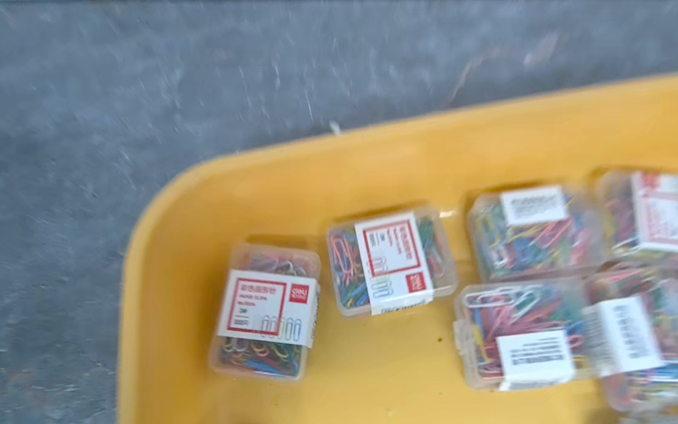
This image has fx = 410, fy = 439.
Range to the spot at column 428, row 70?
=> 32.1 cm
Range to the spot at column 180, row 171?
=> 30.0 cm
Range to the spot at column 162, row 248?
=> 20.2 cm
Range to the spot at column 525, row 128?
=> 21.9 cm
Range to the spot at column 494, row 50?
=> 32.5 cm
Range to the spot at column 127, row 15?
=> 36.9 cm
